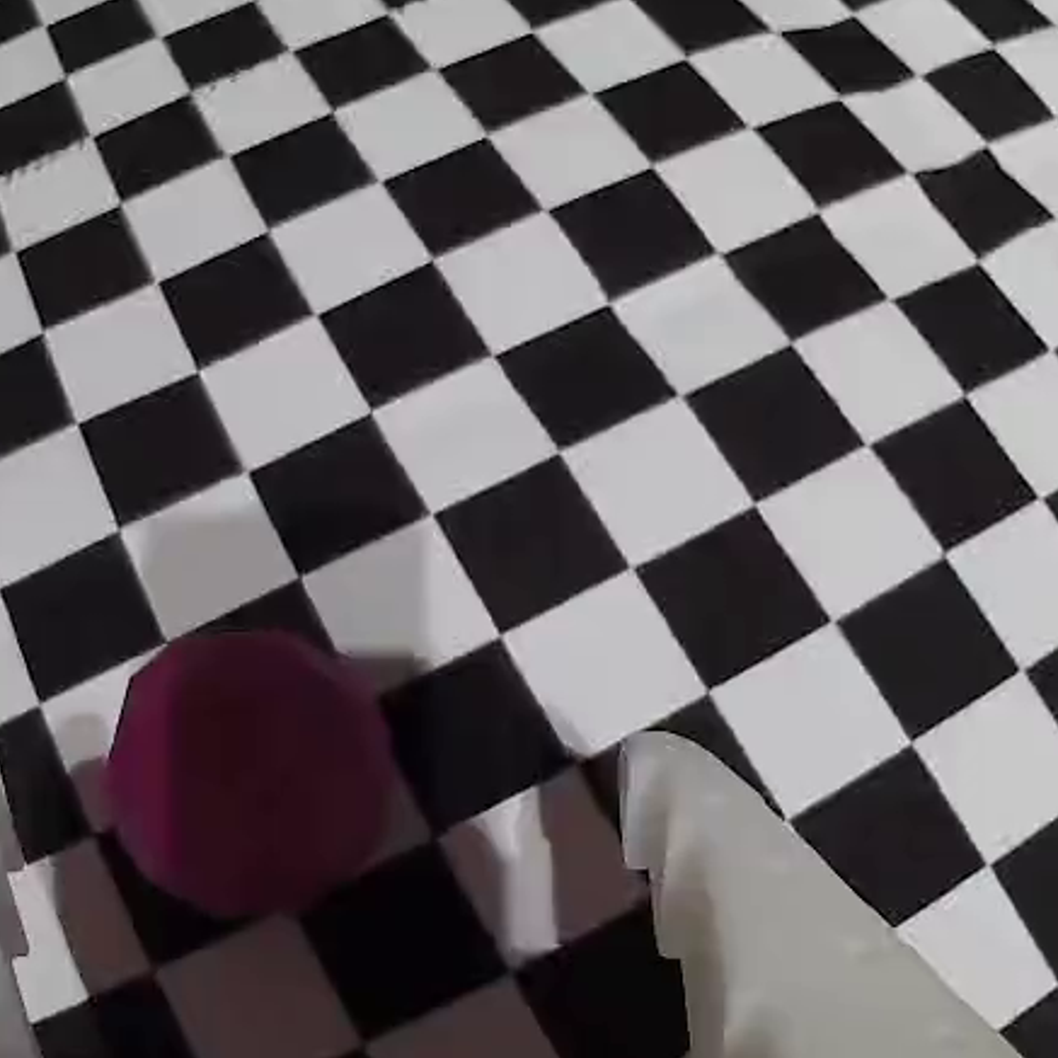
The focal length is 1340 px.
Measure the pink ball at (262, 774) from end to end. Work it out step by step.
True span ≈ 3.3 cm
Endpoints: (107, 774), (391, 774)
Span in the image = 391 − 107 = 284 px
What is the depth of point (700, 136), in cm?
21.7
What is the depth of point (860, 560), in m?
0.181
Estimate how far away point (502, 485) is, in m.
0.187
